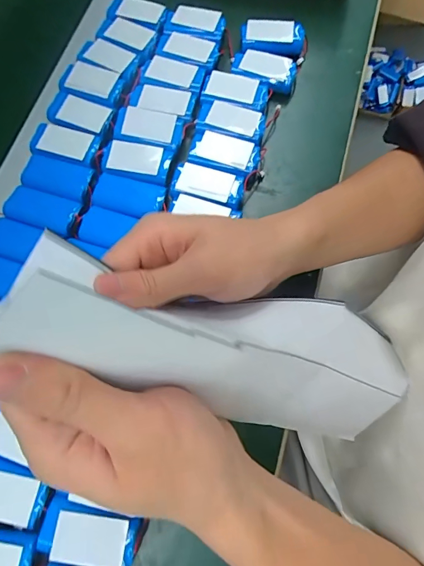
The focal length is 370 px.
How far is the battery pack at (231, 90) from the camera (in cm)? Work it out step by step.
Opposite edges: (206, 82), (268, 95)
True size ≈ 6.5 cm
Size in the image = sqrt((268 - 206)^2 + (95 - 82)^2) = 63 px
Distance = focal length * true size / size in the image = 370 * 6.5 / 63 = 38.2 cm
